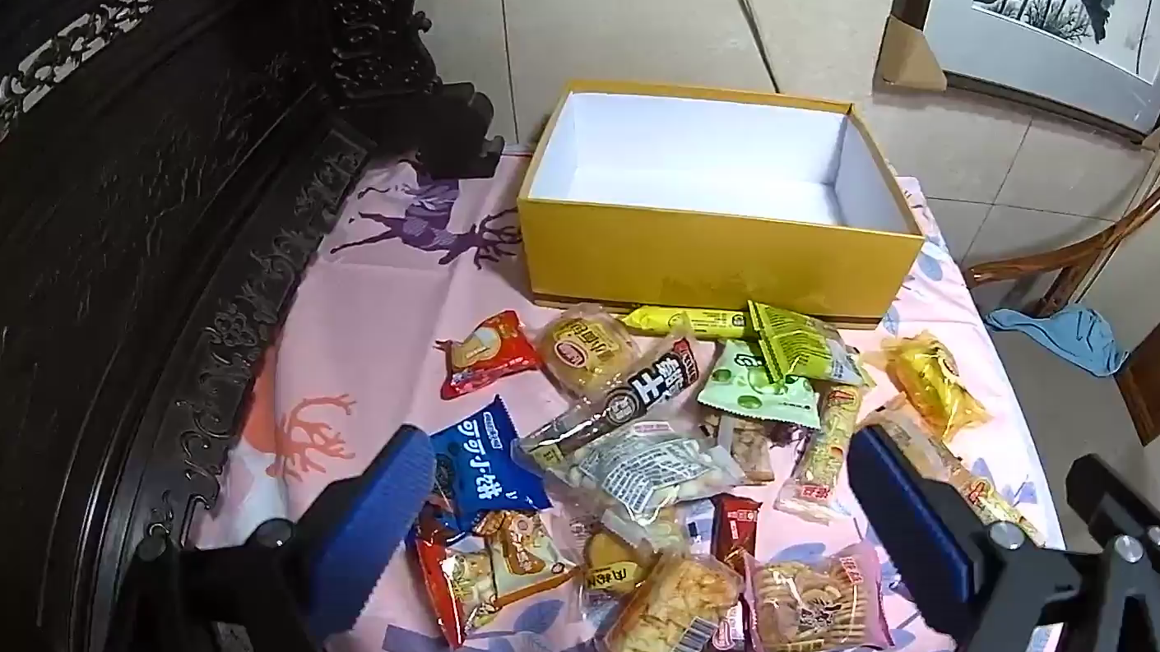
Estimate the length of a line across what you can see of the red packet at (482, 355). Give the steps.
True size: about 4.4 cm
Edge pixels: (473, 330), (492, 382)
Size in the image = sqrt((492 - 473)^2 + (382 - 330)^2) = 55 px
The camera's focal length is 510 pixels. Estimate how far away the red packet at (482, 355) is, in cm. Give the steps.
Distance from the camera = focal length * true size / size in the image = 510 * 4.4 / 55 = 40.8 cm
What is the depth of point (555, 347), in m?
0.382
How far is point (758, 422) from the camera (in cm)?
34.5
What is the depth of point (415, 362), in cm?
40.3
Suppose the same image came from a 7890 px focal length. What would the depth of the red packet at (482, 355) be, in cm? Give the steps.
Distance from the camera = focal length * true size / size in the image = 7890 * 4.4 / 55 = 631.2 cm
